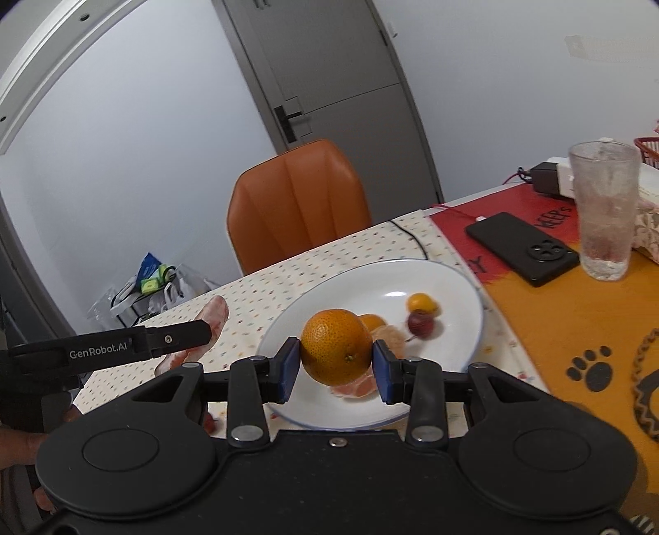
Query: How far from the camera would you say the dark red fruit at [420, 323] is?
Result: about 0.258 m
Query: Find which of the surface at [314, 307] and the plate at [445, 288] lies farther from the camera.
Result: the surface at [314, 307]
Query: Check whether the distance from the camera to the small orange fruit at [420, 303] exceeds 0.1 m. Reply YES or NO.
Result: YES
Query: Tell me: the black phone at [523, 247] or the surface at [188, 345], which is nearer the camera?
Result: the surface at [188, 345]
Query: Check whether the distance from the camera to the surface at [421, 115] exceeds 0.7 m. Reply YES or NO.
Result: YES
